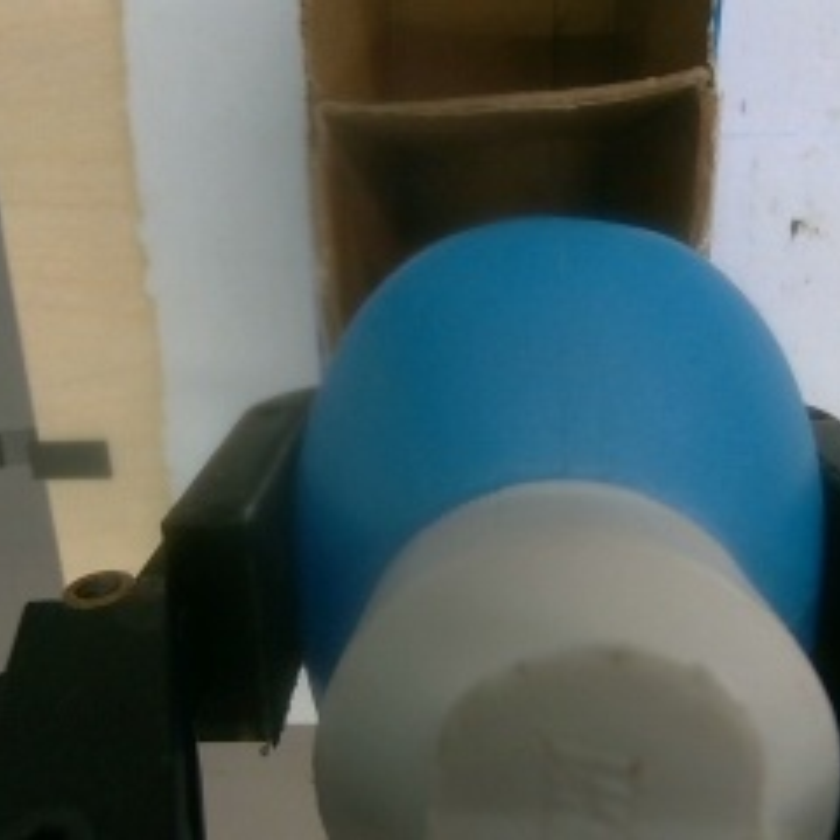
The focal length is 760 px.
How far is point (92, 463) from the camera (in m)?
0.42
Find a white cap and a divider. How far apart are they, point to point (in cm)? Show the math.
White cap: pixel (579, 673), depth ≈ 5.1 cm
Divider: pixel (509, 113), depth ≈ 19.7 cm
Offset in the image plane ≈ 9.7 cm
Depth offset = 19.7 − 5.1 = 14.6 cm
Straight-line distance = √(offset in the image plane² + depth offset²) = √(9.7² + 14.6²) = 17.5 cm
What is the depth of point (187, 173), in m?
0.36
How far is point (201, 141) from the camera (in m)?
0.36
